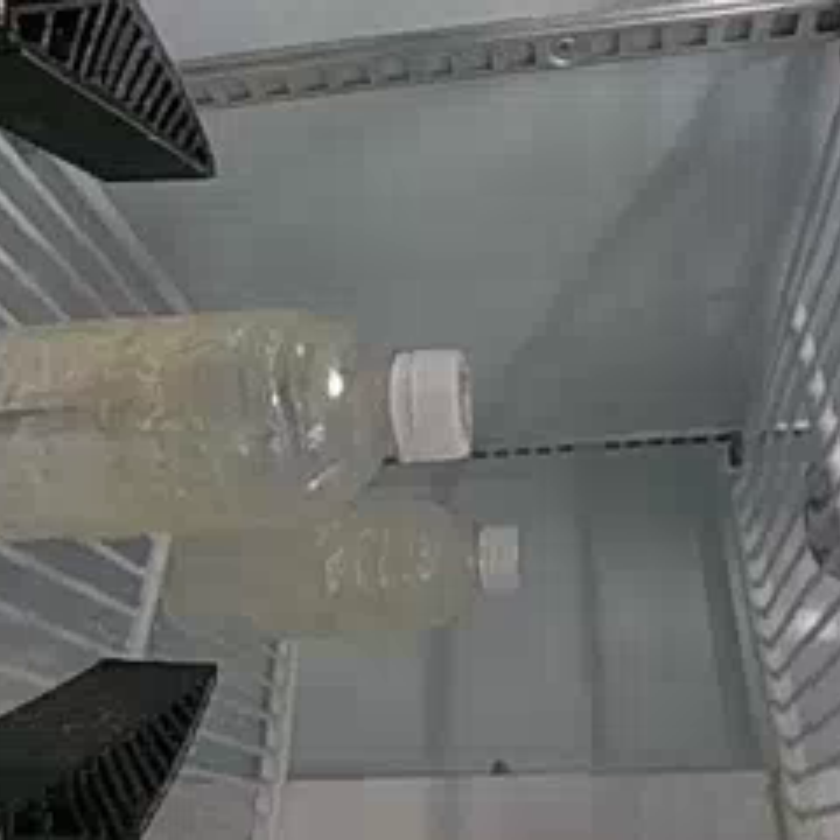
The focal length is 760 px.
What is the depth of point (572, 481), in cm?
50.7
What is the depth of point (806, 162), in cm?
29.3
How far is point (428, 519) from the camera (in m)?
0.326
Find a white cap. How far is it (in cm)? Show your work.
Location: (432, 372)
Edges: (430, 351), (430, 460)
Apparent size = 460 − 351 = 109 px
Real size ≈ 2.9 cm
Depth = focal length × real size ÷ apparent size = 760 × 2.9 ÷ 109 = 20.2 cm
